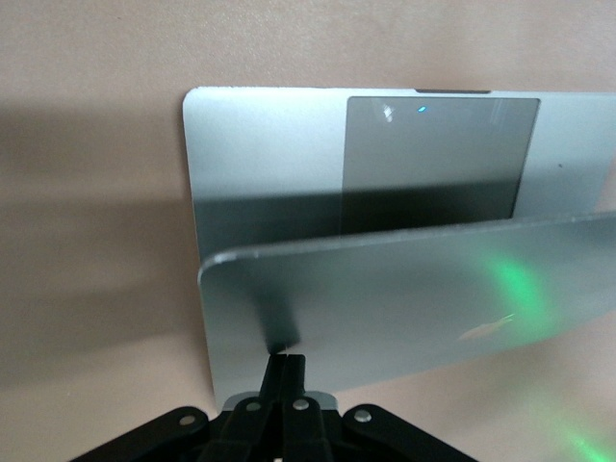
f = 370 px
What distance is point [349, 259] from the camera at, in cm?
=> Roughly 13.9 centimetres from the viewpoint.
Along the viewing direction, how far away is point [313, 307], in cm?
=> Looks like 15.3 centimetres.
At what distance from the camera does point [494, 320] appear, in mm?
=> The camera is 234 millimetres from point [494, 320].
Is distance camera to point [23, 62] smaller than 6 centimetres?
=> No.
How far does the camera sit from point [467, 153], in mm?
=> Depth: 243 millimetres.
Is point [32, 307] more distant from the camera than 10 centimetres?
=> Yes.
